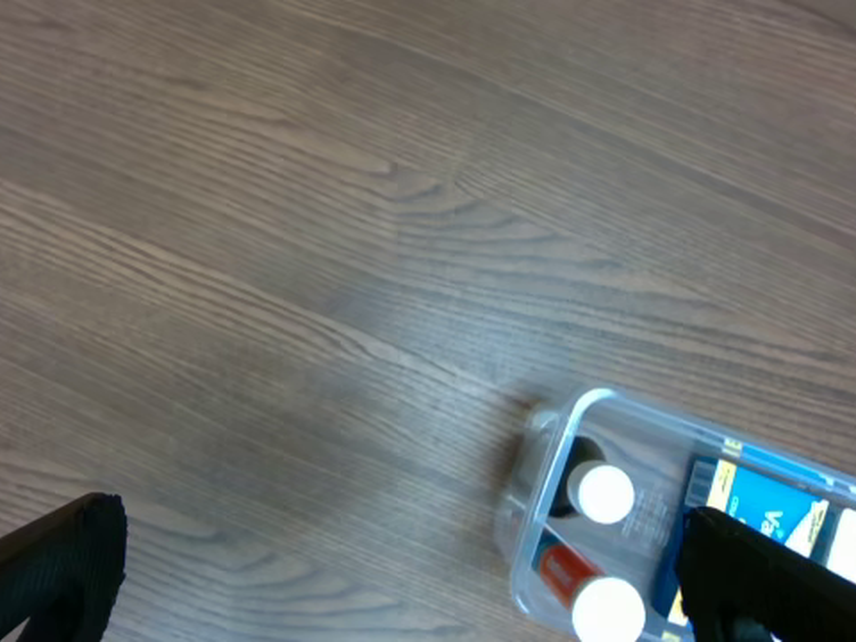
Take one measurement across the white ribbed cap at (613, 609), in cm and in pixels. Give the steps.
Actual size ≈ 3.4 cm
Endpoints: (573, 609), (644, 609)
Size in the image = 644 − 573 = 71 px
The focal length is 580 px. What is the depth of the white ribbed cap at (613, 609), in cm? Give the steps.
Depth = focal length × actual size / size in the image = 580 × 3.4 / 71 = 27.8 cm
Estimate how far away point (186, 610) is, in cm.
38.4
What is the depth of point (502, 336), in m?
0.418
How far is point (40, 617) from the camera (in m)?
0.079
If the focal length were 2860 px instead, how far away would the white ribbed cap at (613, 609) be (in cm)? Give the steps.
Depth = focal length × actual size / size in the image = 2860 × 3.4 / 71 = 137.0 cm
